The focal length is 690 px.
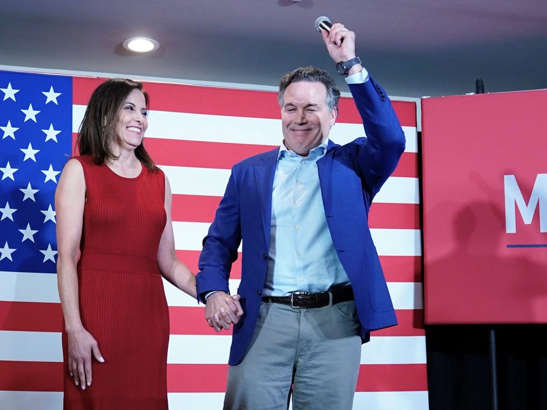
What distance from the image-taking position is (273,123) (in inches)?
156

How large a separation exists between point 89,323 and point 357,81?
108 cm

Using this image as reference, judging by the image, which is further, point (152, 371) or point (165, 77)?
point (165, 77)

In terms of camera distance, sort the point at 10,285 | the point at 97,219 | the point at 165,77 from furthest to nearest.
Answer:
the point at 165,77 → the point at 10,285 → the point at 97,219

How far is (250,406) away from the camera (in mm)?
1882

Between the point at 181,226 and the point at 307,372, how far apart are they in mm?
2016

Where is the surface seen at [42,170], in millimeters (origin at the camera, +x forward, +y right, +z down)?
(3608, -1206, -177)

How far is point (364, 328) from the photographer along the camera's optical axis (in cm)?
192

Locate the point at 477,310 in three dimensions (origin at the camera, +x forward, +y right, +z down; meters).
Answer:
(3.62, 1.07, 0.55)

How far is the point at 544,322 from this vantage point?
3.53 metres

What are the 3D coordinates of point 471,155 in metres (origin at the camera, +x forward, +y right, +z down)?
(3.73, 1.07, -0.27)

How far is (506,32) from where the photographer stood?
382cm

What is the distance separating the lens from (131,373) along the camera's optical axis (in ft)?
7.00

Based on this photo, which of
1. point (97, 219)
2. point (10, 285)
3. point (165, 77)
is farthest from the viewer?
point (165, 77)

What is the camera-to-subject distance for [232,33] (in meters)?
3.81

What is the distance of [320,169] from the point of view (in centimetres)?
202

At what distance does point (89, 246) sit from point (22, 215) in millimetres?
1531

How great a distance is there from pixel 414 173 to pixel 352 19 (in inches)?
38.6

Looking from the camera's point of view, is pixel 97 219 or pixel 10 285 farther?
pixel 10 285

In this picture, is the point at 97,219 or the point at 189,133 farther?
the point at 189,133

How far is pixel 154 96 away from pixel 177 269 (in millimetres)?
1658

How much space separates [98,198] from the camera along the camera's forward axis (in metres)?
2.20

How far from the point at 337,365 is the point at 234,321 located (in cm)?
30
